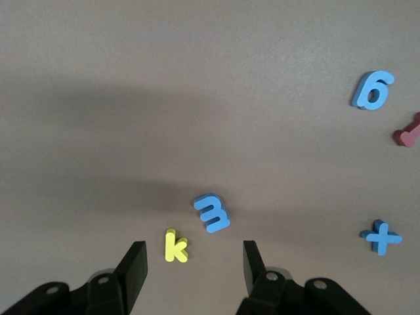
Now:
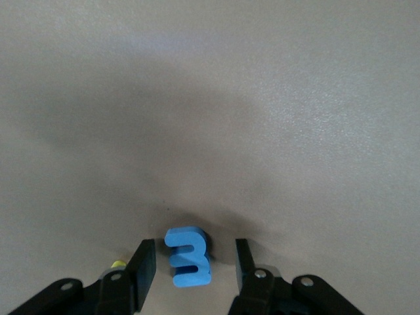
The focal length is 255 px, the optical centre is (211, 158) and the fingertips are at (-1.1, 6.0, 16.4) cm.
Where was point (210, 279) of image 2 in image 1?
[229, 222]
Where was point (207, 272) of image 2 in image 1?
[226, 218]
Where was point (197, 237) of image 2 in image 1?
[214, 199]
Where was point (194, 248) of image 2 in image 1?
[214, 206]
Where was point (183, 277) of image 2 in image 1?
[212, 226]
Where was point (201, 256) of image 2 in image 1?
[219, 210]
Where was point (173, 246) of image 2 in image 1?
[200, 209]
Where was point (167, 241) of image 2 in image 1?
[196, 206]
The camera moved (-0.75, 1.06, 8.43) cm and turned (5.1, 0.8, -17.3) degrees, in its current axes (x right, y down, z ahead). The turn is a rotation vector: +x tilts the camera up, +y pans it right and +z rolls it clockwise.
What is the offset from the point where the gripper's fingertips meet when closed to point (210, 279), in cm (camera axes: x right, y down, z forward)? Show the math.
In image 1: (229, 222)
Lens distortion: small
Corrected for the turn = (229, 222) rotated by (-5.1, -0.8, 17.3) degrees = (202, 248)
Parallax in y = 248 - 279 = -31 px
Pixels from centre = 248 - 158 = 90 px
Depth = (focal length × move down - pixels from centre × move ahead) / parallax = (255 × 1.06 - 90 × 8.43) / (-31) = (270.3 - 758.7) / (-31) = -488.4 / (-31) = 15.8 cm
Right of the camera = (x - centre x) × depth / focal length = (210 - 211) × 15.8 / 255 = -0.1 cm
Down from the camera = (y - centre y) × depth / focal length = (279 - 158) × 15.8 / 255 = 7.5 cm
Offset = (right, down, depth) - fingertips = (-0.1, 7.5, 15.8) - (-1.1, 6.0, 16.4) = (1.0, 1.5, -0.6) cm
If I closed now, would that point be between the fingertips? maybe
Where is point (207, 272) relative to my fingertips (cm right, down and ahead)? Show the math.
In image 1: (226, 218)
Lens distortion: small
Corrected for the turn = (226, 218) rotated by (-5.1, -0.8, 17.3) degrees = (200, 243)
Parallax in y = 243 - 272 = -29 px
Pixels from centre = 243 - 158 = 85 px
Depth = (focal length × move down - pixels from centre × move ahead) / parallax = (255 × 1.06 - 85 × 8.43) / (-29) = (270.3 - 716.55) / (-29) = -446.25 / (-29) = 15.4 cm
Right of the camera = (x - centre x) × depth / focal length = (207 - 211) × 15.4 / 255 = -0.2 cm
Down from the camera = (y - centre y) × depth / focal length = (272 - 158) × 15.4 / 255 = 6.9 cm
Offset = (right, down, depth) - fingertips = (-0.2, 6.9, 15.4) - (-1.1, 6.0, 16.4) = (0.9, 0.9, -1.0) cm
If I closed now, would that point be between the fingertips? yes
